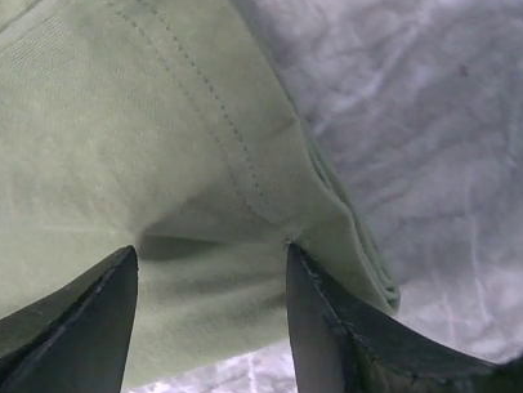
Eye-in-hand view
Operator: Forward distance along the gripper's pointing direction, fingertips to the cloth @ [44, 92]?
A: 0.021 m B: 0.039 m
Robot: B
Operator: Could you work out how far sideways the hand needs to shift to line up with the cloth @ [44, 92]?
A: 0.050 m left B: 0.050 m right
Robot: A
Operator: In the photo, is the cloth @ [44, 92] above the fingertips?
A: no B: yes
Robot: B
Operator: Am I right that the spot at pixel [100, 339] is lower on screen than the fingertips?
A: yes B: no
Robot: A
